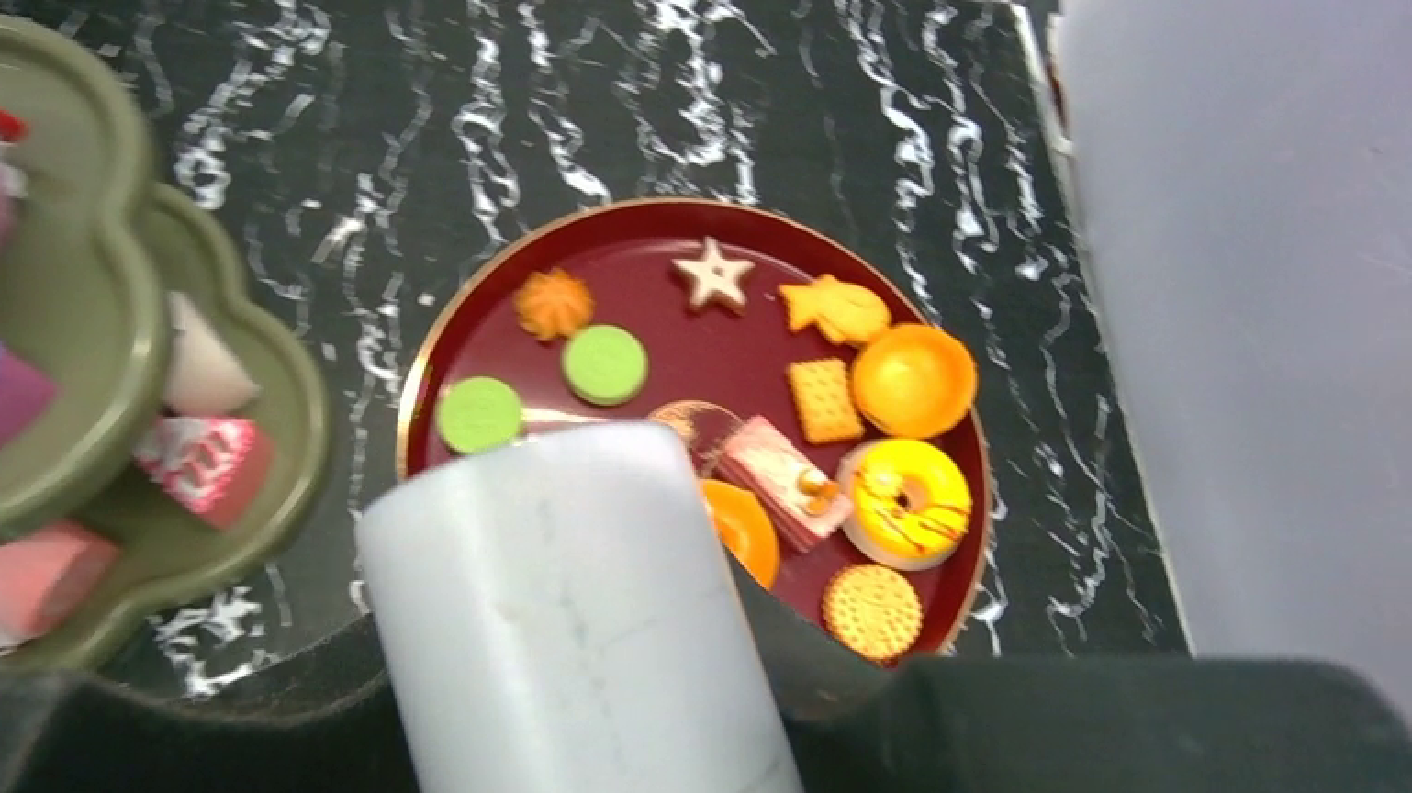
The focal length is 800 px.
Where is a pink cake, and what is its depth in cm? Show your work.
Position in the image: (202, 454)
Opposite edges: (175, 499), (237, 419)
Size in pixels = √((237 − 175)² + (499 − 419)²) = 101 px
Actual size ≈ 4.4 cm
Distance = focal length × actual size ÷ size in pixels = 800 × 4.4 ÷ 101 = 34.9 cm
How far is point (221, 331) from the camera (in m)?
0.412
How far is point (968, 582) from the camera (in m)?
0.390
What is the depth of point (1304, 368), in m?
0.397
